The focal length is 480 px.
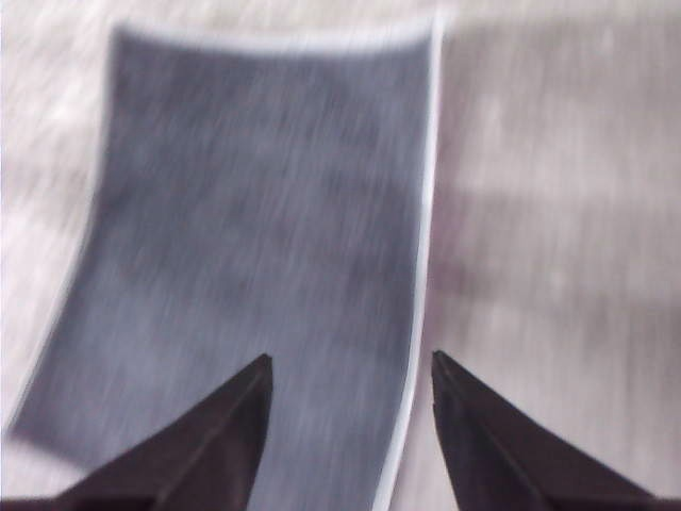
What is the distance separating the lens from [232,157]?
25.3cm

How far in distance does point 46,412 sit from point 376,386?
0.21 meters

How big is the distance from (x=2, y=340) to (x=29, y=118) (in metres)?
0.16

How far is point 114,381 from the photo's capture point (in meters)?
0.26

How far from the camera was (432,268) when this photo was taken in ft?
0.63

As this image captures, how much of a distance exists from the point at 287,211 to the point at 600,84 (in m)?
0.14

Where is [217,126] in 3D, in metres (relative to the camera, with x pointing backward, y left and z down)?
(-0.262, 0.072, -0.069)

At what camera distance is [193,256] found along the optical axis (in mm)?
253

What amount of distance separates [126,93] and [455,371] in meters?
0.29

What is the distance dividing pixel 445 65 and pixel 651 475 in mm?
166

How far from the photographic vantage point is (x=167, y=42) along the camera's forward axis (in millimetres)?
296

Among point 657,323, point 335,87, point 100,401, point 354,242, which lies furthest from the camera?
point 100,401

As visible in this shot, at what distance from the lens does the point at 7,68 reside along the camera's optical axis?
391mm

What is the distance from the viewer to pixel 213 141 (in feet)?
0.86

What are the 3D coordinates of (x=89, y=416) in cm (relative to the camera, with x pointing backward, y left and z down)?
(-26.6, 14.3, 9.0)

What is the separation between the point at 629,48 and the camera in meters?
0.17

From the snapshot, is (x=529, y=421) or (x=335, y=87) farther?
(x=335, y=87)

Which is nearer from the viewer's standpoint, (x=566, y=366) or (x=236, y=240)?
(x=566, y=366)

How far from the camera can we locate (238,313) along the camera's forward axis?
0.23 metres

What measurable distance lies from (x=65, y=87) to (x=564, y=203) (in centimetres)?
34.1

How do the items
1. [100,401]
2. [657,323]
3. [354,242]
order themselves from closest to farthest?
[657,323]
[354,242]
[100,401]

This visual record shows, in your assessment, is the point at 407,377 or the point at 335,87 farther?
the point at 335,87

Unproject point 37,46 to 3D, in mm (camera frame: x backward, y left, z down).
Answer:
(-373, 242, -161)
